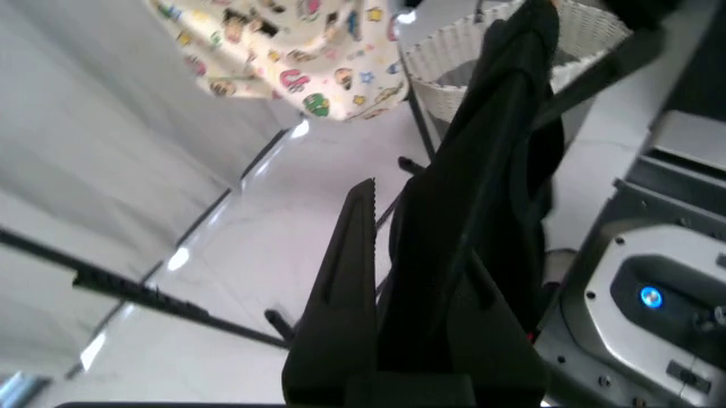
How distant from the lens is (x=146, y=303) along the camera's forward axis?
2.203 feet

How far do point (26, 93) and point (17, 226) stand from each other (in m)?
0.42

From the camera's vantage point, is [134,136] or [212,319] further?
[134,136]

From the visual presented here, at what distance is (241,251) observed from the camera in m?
1.48

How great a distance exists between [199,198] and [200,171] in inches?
5.22

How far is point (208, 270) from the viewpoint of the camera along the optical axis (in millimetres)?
1480

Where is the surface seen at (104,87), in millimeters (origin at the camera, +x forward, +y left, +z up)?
(1171, 827, 381)

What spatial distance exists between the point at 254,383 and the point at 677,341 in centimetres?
115.4

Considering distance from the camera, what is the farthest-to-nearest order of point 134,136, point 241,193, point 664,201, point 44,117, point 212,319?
point 241,193, point 134,136, point 44,117, point 212,319, point 664,201

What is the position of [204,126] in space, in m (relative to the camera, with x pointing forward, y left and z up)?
(1.475, 0.631, 0.320)

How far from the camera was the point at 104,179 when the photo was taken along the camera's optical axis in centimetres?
130.3

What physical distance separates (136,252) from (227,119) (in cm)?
64.4

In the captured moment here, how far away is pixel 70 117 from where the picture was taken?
1153 millimetres

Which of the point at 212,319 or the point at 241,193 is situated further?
the point at 241,193

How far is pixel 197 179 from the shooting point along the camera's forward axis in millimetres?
1539

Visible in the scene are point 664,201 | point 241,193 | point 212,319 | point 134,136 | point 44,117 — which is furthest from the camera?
point 241,193

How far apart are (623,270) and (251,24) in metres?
0.66

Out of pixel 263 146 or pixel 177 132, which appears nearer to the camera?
pixel 177 132

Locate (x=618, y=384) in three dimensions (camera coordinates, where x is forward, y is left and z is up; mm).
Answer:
(302, -212, -148)

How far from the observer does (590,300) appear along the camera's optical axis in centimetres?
32.3

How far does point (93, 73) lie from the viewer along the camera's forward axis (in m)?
1.14

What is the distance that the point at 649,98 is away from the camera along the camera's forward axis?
1187mm

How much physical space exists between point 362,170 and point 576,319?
3.878 feet
